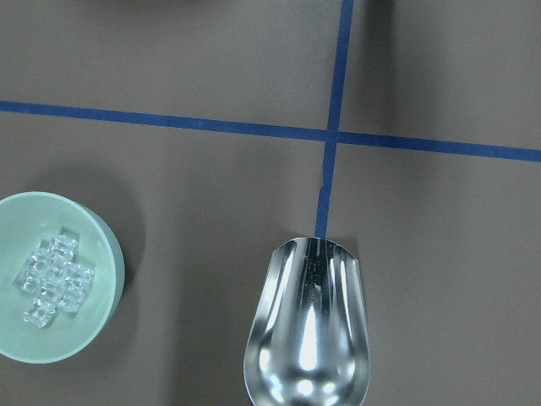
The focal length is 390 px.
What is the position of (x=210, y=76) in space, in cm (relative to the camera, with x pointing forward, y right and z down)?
(35.5, -5.6, -11.4)

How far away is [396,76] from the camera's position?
338mm

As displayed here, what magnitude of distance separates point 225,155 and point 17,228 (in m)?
0.20

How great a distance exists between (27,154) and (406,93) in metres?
0.35

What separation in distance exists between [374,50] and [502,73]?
108mm

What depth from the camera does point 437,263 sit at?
333 millimetres

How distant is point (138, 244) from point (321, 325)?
0.593 ft

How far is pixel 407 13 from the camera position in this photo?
1.110 feet

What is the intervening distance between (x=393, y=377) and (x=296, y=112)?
245 mm

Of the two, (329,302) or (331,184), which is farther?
(331,184)

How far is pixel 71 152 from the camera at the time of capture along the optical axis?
0.37 metres

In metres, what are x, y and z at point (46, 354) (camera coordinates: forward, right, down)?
(0.326, -0.188, 0.128)

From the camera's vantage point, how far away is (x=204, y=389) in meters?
0.35

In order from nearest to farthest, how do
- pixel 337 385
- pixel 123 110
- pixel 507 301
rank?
pixel 337 385, pixel 507 301, pixel 123 110

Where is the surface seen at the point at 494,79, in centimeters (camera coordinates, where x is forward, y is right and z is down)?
(33.0, 18.8, -10.4)

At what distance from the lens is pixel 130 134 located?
1.189 ft

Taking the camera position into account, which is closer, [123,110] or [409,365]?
[409,365]

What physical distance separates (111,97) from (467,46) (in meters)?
0.32

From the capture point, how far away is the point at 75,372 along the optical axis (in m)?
0.37

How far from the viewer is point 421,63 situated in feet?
1.10

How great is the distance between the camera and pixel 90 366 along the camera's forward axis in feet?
1.20

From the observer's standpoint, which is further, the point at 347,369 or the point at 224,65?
the point at 224,65

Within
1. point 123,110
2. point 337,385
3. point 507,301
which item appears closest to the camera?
point 337,385
